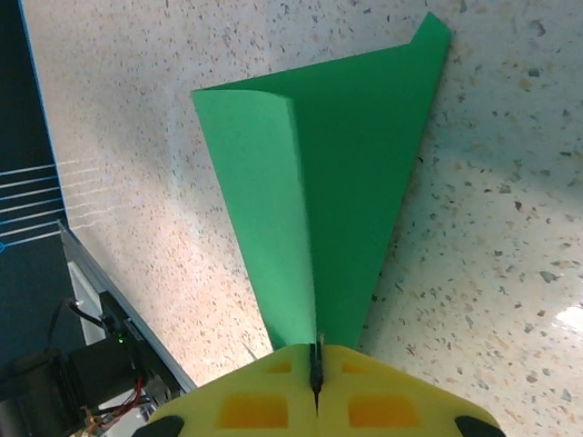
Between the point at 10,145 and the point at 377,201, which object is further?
the point at 10,145

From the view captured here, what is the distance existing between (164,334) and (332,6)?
1.148ft

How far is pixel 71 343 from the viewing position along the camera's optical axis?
789 millimetres

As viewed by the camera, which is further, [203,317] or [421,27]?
[203,317]

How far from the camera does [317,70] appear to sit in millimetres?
109

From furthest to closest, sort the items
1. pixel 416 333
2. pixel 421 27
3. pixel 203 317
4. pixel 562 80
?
pixel 203 317 → pixel 416 333 → pixel 421 27 → pixel 562 80

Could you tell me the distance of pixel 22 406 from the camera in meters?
0.393

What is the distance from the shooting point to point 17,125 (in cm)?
63.1

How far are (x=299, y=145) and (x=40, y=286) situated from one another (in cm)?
75.8

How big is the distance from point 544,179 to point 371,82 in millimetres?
52

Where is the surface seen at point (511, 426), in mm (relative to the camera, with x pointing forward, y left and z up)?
(139, -72, -68)

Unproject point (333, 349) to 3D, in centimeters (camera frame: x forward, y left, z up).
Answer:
(8.7, -0.8, -2.6)

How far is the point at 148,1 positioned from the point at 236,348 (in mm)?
225

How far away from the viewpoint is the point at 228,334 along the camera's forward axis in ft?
0.974

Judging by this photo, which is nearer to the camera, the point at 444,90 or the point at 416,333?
the point at 444,90

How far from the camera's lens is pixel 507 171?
11.7 centimetres

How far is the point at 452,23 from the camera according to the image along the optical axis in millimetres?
118

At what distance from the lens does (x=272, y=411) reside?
72 mm

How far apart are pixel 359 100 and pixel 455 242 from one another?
0.058 meters

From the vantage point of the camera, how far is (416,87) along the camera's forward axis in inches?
4.74

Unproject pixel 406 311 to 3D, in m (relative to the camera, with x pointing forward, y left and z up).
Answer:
(0.162, -0.043, -0.035)

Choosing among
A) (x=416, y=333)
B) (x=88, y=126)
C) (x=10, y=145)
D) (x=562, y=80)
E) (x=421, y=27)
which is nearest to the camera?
(x=562, y=80)

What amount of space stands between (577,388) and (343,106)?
0.102 meters
